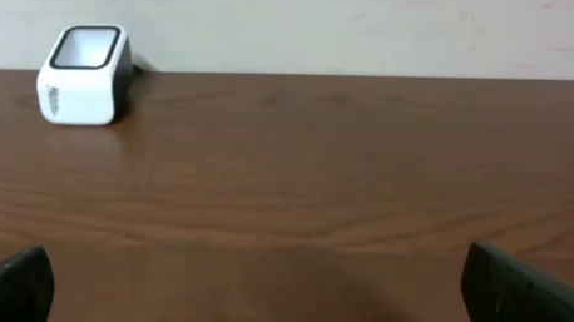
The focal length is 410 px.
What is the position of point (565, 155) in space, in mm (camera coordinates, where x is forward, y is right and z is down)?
(451, 291, -6)

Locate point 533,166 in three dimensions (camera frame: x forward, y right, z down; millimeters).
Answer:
(432, 247, 4)

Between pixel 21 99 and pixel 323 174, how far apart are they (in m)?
0.41

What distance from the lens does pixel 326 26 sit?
560mm

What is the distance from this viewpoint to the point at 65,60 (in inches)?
17.50

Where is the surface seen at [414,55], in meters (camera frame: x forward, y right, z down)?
(0.589, 0.180, -0.151)

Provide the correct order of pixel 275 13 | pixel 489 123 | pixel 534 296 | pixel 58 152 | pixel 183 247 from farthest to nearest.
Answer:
1. pixel 275 13
2. pixel 489 123
3. pixel 58 152
4. pixel 183 247
5. pixel 534 296

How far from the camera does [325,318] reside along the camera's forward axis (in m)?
0.27

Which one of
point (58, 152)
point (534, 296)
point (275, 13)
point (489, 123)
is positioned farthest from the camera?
point (275, 13)

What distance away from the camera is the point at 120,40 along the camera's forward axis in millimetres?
465

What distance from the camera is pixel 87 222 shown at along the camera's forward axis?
330 millimetres

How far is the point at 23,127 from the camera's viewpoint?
0.45 m

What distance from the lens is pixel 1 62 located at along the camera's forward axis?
1.882 feet

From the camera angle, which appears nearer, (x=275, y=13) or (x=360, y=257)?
(x=360, y=257)

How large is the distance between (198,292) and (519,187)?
1.016ft

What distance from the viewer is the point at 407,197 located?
1.246ft

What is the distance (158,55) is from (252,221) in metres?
0.35

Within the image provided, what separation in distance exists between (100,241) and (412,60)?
47.7 centimetres

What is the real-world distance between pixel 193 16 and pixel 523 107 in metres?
0.45

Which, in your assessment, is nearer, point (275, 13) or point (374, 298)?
point (374, 298)

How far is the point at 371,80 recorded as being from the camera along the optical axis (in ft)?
1.93

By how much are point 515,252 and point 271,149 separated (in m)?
0.23

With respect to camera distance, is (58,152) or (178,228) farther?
(58,152)
